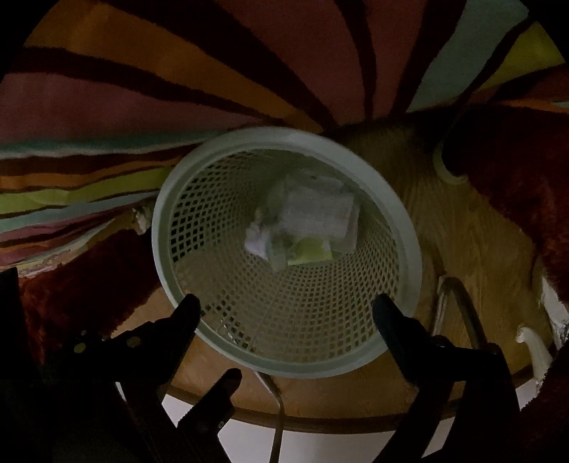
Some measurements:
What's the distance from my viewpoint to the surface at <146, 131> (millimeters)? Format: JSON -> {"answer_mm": 72}
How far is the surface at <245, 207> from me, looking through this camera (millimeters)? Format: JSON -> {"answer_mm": 325}
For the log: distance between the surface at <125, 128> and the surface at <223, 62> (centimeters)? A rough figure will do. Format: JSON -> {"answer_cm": 5}
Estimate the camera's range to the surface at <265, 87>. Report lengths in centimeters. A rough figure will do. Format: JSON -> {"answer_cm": 7}
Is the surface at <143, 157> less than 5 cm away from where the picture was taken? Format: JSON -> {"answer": false}
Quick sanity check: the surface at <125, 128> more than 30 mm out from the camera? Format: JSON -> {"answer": true}
